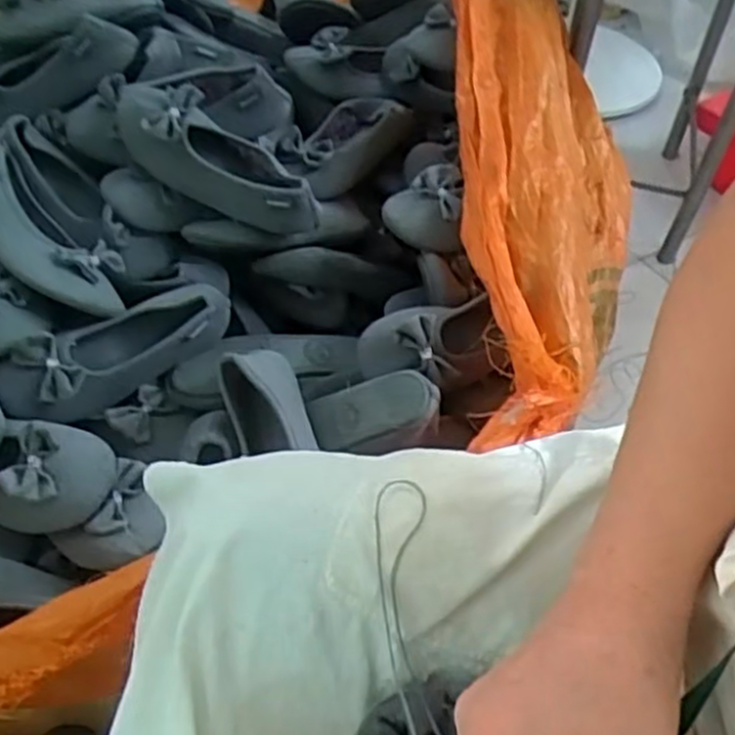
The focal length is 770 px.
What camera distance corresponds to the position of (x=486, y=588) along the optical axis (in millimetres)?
400

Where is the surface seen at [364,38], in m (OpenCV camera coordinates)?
(-0.005, -0.509, 1.199)

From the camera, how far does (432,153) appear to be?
1023 mm

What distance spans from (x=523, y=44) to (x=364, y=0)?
1.478 feet

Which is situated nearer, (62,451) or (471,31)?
(62,451)

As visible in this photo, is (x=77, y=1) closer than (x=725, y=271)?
No

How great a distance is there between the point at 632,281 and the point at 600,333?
14.71 inches

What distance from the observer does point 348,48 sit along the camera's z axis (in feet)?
3.725

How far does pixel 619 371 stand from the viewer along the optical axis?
1.094m

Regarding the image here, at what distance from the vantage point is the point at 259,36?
1247 millimetres

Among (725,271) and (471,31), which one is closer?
(725,271)

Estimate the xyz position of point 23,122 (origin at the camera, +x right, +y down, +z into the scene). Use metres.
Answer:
(-0.394, -0.281, 0.889)

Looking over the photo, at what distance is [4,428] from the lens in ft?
2.370

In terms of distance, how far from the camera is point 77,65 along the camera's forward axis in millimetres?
1003

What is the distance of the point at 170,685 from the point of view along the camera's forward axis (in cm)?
38.2

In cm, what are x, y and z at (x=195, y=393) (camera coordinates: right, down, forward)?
(-17.8, 2.7, 80.3)

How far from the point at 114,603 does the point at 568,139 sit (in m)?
0.675

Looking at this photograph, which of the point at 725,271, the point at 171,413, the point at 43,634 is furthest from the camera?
the point at 171,413

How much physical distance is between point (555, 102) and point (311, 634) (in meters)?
0.694

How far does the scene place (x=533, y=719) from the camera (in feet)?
0.872

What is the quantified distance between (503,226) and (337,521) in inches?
18.71

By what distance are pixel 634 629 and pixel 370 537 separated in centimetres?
15.8

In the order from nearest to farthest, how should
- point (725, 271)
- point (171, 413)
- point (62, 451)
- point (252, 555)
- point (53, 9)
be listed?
1. point (725, 271)
2. point (252, 555)
3. point (62, 451)
4. point (171, 413)
5. point (53, 9)
